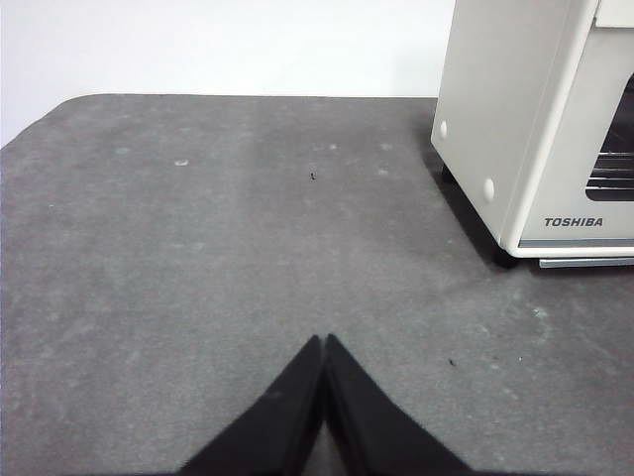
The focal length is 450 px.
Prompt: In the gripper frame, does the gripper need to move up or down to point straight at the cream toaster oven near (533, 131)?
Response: Up

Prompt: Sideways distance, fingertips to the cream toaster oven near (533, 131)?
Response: Right by 5.0 inches

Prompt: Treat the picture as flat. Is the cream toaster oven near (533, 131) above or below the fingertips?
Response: Above

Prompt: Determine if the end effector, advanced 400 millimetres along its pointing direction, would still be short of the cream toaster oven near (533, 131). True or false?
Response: False

